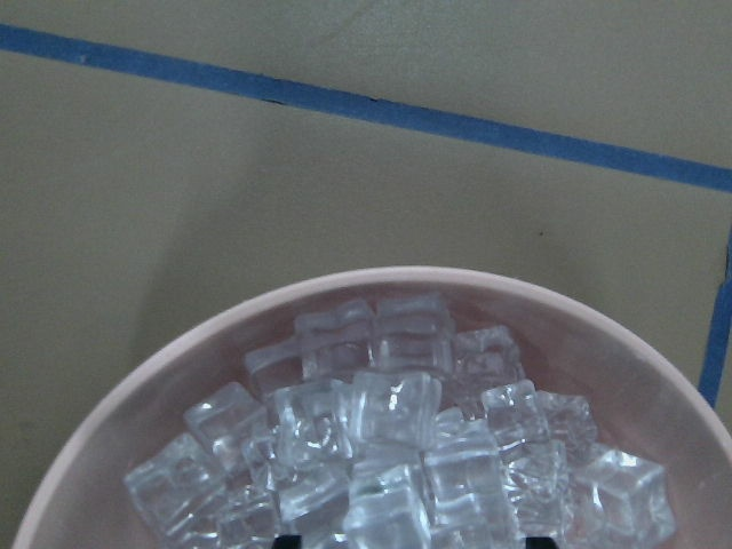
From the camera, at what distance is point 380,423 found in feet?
0.54

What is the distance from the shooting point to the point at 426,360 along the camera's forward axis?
0.557 feet

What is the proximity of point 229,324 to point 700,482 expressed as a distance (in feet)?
0.46

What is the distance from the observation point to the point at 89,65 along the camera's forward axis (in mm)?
214

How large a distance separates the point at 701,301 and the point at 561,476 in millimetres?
117

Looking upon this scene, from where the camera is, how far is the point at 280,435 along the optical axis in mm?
164

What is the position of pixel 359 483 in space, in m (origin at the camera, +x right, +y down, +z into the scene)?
(-0.002, 0.066, 0.165)

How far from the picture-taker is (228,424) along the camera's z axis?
0.18 meters

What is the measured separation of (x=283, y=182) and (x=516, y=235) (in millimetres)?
102

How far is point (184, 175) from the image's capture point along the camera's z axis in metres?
0.22

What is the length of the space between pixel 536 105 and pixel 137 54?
0.17m

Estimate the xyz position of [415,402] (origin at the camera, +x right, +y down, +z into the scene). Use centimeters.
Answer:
(1.5, 4.1, 16.6)

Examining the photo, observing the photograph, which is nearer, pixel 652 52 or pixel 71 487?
pixel 71 487

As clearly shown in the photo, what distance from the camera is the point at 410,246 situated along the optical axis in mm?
226

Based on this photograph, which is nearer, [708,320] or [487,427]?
[487,427]

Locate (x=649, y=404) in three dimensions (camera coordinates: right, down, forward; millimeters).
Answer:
(80, 38, 151)

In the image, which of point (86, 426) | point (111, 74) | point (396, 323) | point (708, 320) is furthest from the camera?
point (708, 320)

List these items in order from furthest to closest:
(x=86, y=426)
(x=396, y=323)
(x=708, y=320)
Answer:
(x=708, y=320) → (x=396, y=323) → (x=86, y=426)

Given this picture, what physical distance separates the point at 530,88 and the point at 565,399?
0.13 m

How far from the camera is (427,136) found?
0.733 feet

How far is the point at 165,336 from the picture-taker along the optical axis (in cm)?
22.2

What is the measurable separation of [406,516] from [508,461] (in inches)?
1.49

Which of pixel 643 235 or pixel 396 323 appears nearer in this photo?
pixel 396 323
